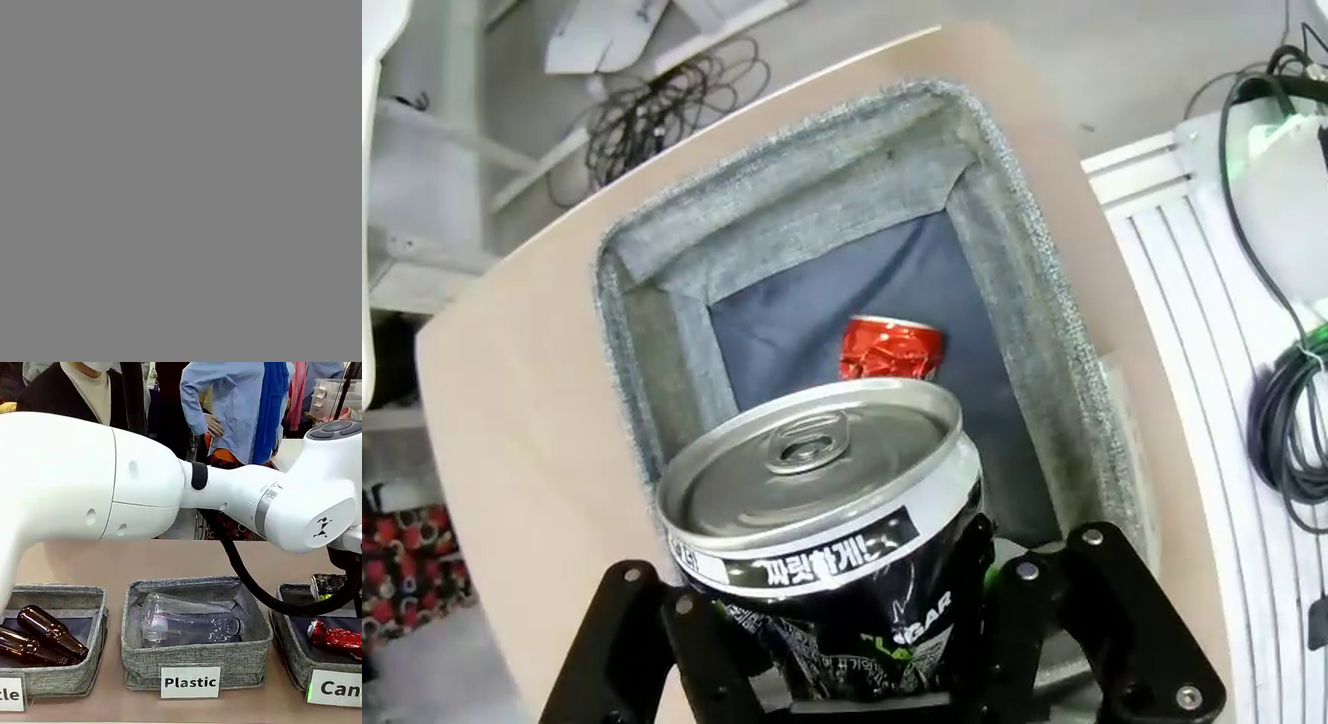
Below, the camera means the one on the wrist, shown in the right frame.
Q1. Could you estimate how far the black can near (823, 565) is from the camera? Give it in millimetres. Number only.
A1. 92

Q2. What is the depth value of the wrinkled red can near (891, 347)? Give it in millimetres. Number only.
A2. 268

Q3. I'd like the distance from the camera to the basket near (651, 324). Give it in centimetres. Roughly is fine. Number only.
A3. 31

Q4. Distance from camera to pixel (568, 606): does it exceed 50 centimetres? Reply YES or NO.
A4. NO

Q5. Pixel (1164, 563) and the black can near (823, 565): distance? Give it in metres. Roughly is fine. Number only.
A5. 0.27

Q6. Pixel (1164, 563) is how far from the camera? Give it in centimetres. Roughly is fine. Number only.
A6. 27

